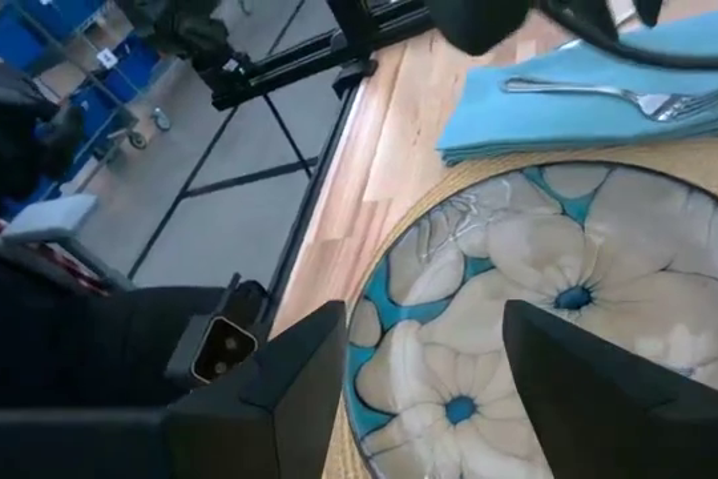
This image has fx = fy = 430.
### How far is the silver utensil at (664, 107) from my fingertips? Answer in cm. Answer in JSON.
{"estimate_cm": 25.0}

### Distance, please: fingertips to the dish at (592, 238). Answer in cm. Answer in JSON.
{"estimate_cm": 16.9}

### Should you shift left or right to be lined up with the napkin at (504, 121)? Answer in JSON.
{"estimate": "right"}

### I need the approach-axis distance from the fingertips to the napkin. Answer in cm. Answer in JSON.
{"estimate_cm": 24.1}

